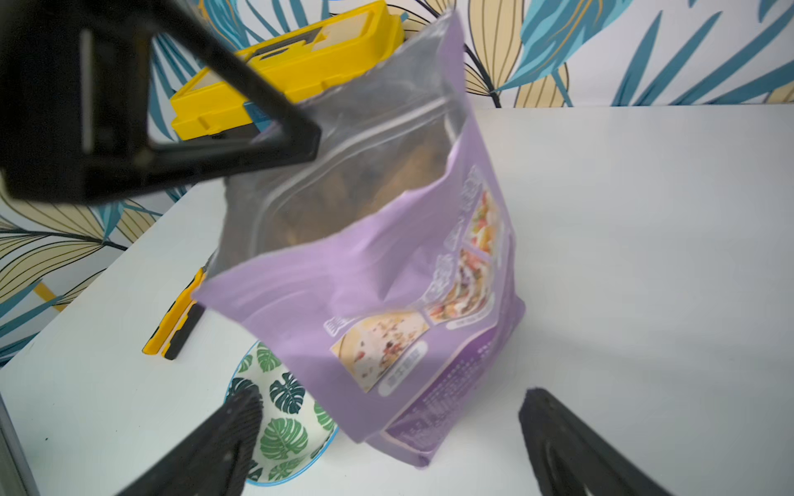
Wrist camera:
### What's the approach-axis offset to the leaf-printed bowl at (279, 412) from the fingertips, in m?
0.108 m along the approach axis.

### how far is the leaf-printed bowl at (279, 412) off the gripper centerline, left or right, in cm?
It's 10.9 cm left.

